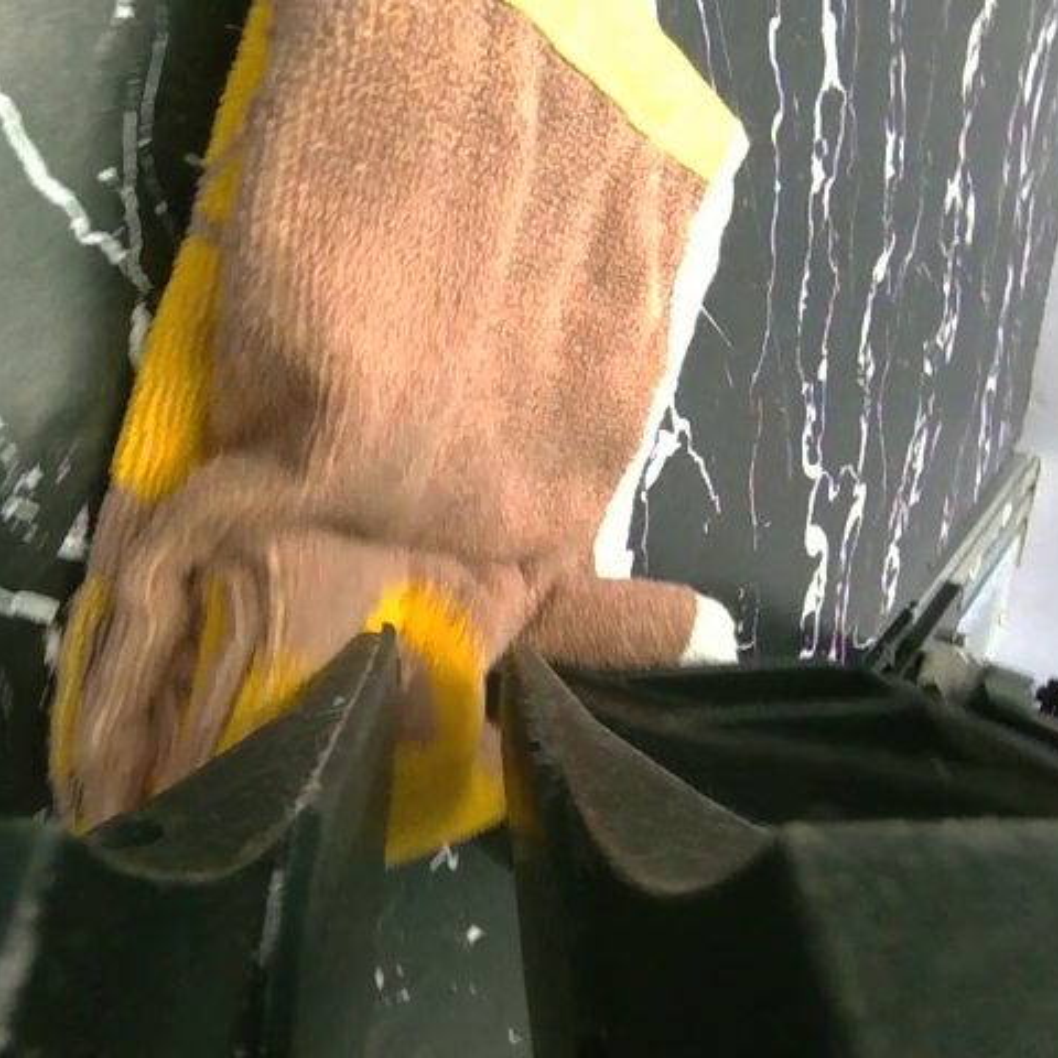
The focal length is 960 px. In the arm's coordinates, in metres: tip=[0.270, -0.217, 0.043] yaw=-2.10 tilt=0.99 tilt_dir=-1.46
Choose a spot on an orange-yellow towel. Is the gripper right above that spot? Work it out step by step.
Orange-yellow towel: pixel (419, 331)
Spot straight below the gripper: (313, 608)
Error right in the picture ~ 0.002 m
Error up in the picture ~ 0.050 m
Picture right, in the arm's axes = (cos(yaw), sin(yaw)) = (cos(-2.10), sin(-2.10)) = (-0.505, -0.863)
Picture up, in the arm's axes = (-sin(yaw), cos(yaw)) = (0.863, -0.505)
Move = error right * picture right + error up * picture up = 0.002 * (-0.505, -0.863) + 0.050 * (0.863, -0.505) = (0.042, -0.027) m
New position = tip + move = (0.270, -0.217) + (0.042, -0.027) = (0.312, -0.244) m
Distance to move = sqrt(0.042**2 + (-0.027)**2) = 0.050 m
Lined up (within 0.02 m)? 0.050 >= 0.02, so no
